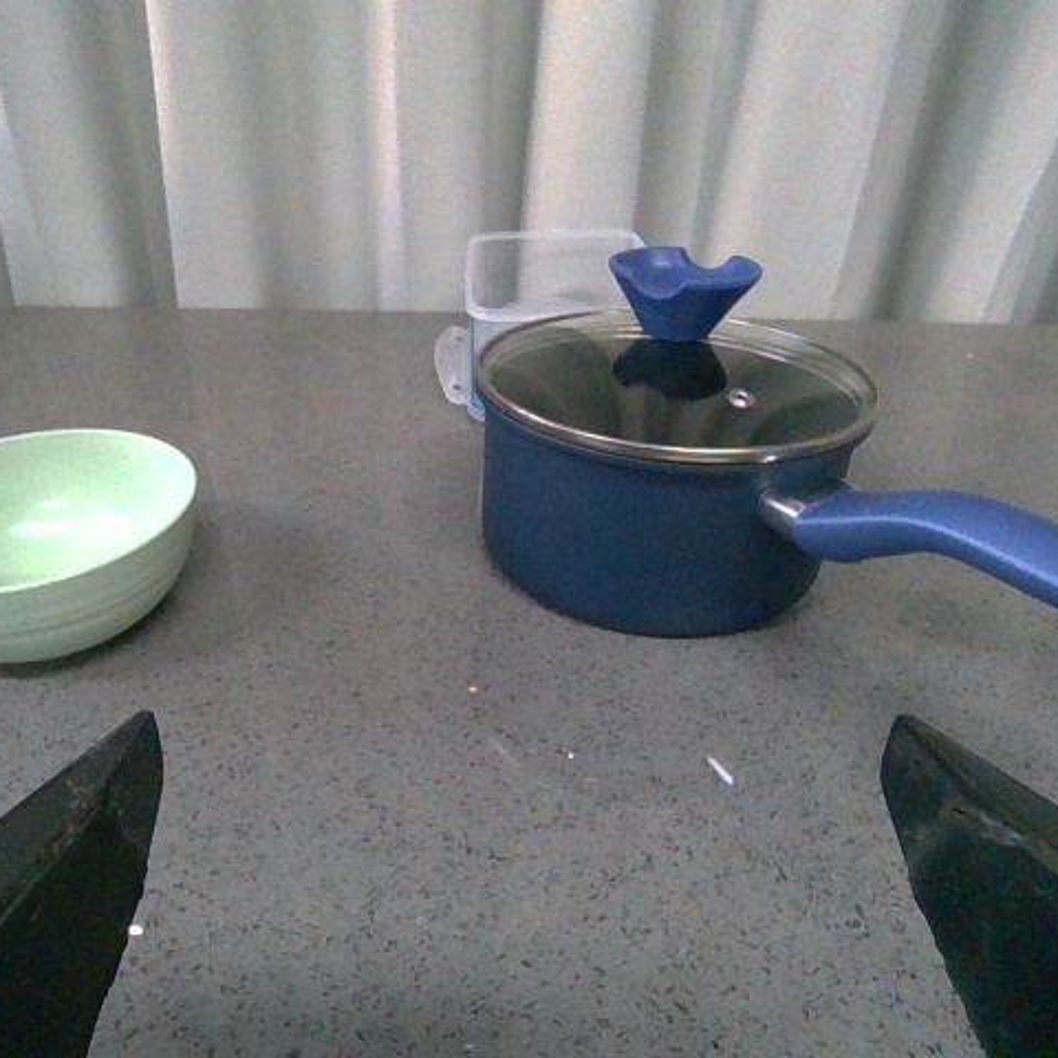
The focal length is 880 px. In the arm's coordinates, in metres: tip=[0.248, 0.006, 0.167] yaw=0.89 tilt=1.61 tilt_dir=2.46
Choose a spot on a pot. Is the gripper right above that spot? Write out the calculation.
Pot: at (668, 497)
Where the gripper would land: below the image
Offset right in the image ~ 0.077 m
Offset up in the image ~ 0.219 m
Image right, in the arm's axes = (cos(yaw), sin(yaw)) = (cos(0.89), sin(0.89)) = (0.629, 0.777)
Image up, in the arm's axes = (-sin(yaw), cos(yaw)) = (-0.777, 0.629)
Move = offset right * image right + offset up * image up = 0.077 * (0.629, 0.777) + 0.219 * (-0.777, 0.629) = (-0.122, 0.198) m
Target = tip + move = (0.248, 0.006) + (-0.122, 0.198) = (0.126, 0.204) m
Length of the move = sqrt((-0.122)**2 + 0.198**2) = 0.233 m
Lined up (within 0.02 m)? 0.233 >= 0.02, so no
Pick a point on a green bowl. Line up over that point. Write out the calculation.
Green bowl: at (14, 549)
Where the gripper would land: below the image
Offset right in the image ~ -0.207 m
Offset up in the image ~ 0.276 m
Image right, in the arm's axes = (cos(yaw), sin(yaw)) = (cos(0.89), sin(0.89)) = (0.629, 0.777)
Image up, in the arm's axes = (-sin(yaw), cos(yaw)) = (-0.777, 0.629)
Move = offset right * image right + offset up * image up = -0.207 * (0.629, 0.777) + 0.276 * (-0.777, 0.629) = (-0.345, 0.013) m
Target = tip + move = (0.248, 0.006) + (-0.345, 0.013) = (-0.097, 0.019) m
Length of the move = sqrt((-0.345)**2 + 0.013**2) = 0.345 m
Lined up before moving (within 0.02 m)? 0.345 >= 0.02, so no
